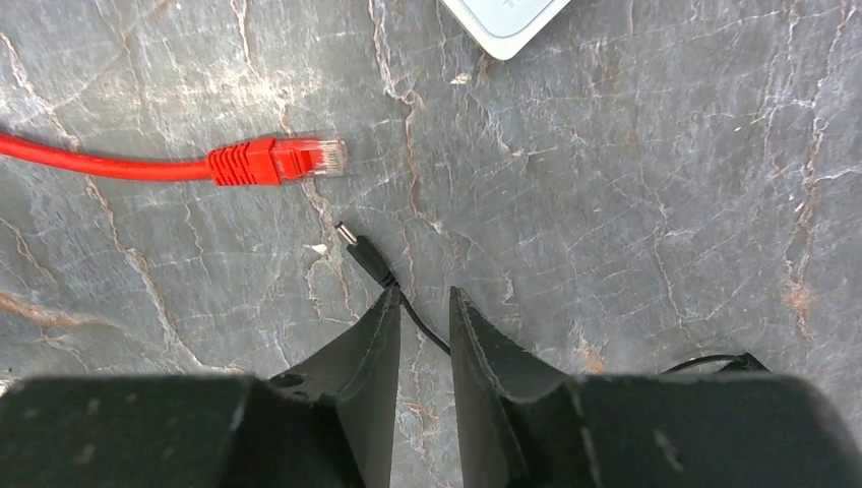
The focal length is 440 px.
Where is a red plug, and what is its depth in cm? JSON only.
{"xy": [270, 160], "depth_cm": 13.7}
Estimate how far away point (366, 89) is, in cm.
14.2
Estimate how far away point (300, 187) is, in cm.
15.4
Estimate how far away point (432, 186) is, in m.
0.16
